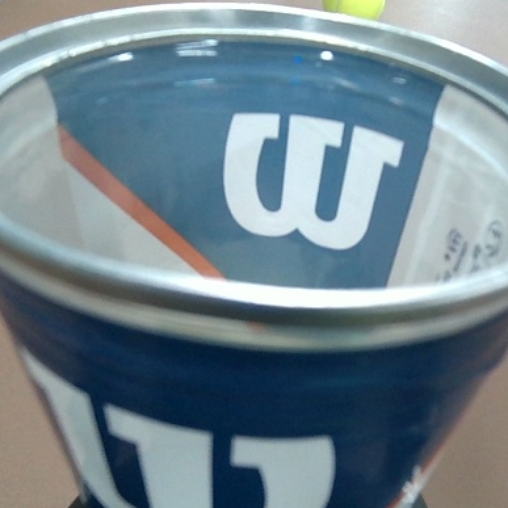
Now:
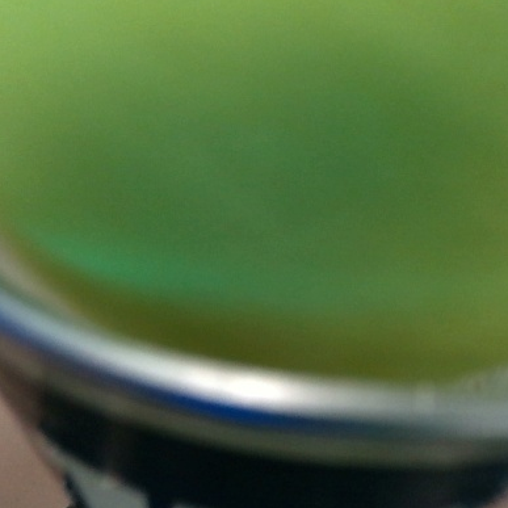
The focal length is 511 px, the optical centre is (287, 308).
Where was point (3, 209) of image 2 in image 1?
hidden
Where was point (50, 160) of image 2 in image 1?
hidden
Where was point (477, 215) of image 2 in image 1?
hidden
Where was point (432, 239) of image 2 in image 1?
hidden
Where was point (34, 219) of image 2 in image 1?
hidden
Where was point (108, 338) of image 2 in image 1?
hidden
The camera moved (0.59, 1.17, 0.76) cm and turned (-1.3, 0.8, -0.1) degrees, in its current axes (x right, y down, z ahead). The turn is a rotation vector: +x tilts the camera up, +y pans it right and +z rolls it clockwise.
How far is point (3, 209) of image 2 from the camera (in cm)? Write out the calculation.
In image 1: hidden, so can't triangulate
Estimated depth ~ 23.1 cm
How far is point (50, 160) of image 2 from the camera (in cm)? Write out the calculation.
In image 1: hidden, so can't triangulate
Estimated depth ~ 20.8 cm
